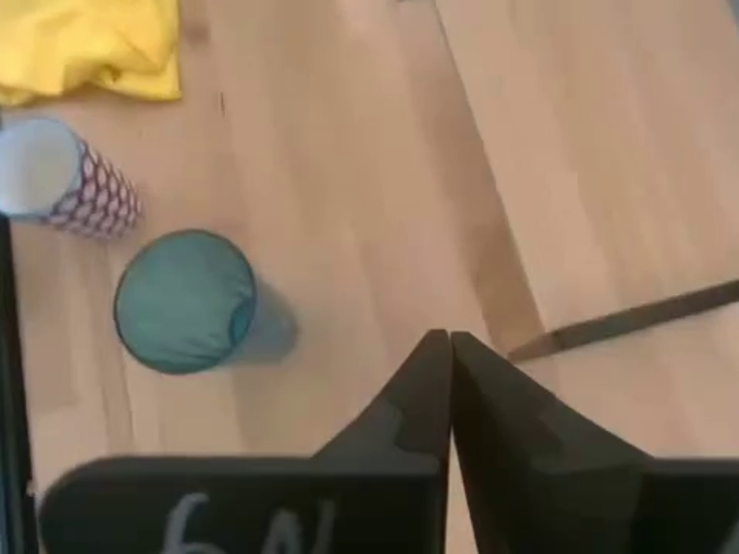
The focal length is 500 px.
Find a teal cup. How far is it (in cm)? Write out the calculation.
Pixel: (188, 302)
Edges: (193, 230), (211, 366)
Size in pixels = √((211 - 193)² + (366 - 230)²) = 137 px
True size ≈ 8.6 cm
Depth = focal length × true size / size in pixels = 500 × 8.6 / 137 = 31.4 cm
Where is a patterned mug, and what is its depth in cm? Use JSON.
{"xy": [53, 174], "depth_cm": 38.5}
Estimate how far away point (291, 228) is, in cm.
47.6
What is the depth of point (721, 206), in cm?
31.1
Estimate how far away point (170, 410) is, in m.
0.435
